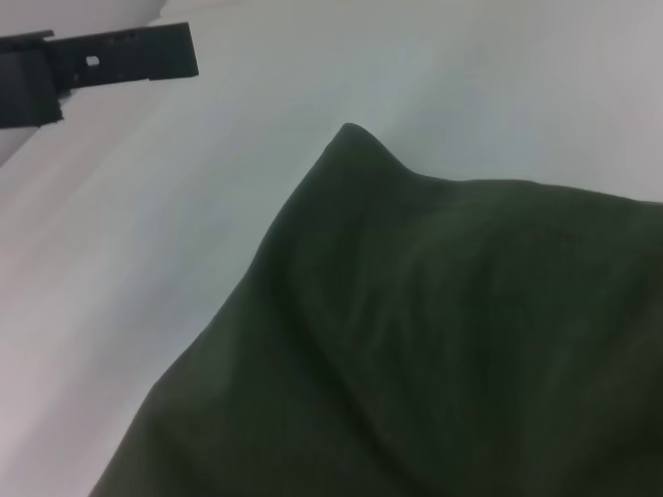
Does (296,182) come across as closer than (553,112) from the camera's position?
No

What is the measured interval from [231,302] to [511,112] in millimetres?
172

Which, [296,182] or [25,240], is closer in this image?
[296,182]

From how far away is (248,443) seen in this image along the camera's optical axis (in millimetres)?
202

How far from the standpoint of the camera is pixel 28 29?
0.751 m

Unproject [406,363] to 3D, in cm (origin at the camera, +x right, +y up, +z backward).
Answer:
(2.1, -3.4, -19.1)

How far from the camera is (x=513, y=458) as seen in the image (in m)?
0.160

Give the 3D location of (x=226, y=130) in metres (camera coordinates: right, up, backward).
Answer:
(-0.085, 0.093, -0.484)

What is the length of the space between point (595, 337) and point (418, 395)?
0.051 metres

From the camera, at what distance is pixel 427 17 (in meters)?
0.429

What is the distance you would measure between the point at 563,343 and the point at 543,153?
13.9 centimetres

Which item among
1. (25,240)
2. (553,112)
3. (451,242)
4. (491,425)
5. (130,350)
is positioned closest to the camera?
(491,425)

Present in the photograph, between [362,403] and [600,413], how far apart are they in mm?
67

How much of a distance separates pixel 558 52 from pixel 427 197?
0.467 feet

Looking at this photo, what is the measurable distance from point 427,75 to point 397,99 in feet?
0.077

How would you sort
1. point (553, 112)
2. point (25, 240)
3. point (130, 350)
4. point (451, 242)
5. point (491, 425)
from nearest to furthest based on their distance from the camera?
point (491, 425) → point (451, 242) → point (553, 112) → point (130, 350) → point (25, 240)

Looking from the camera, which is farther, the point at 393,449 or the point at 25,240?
the point at 25,240

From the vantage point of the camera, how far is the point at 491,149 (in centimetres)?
30.7

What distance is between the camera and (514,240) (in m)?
0.198

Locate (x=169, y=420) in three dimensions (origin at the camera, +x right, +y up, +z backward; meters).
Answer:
(-0.059, -0.060, -0.222)

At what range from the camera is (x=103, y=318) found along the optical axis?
15.73 inches

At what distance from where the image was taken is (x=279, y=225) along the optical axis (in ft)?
0.871

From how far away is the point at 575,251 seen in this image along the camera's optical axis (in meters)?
0.184
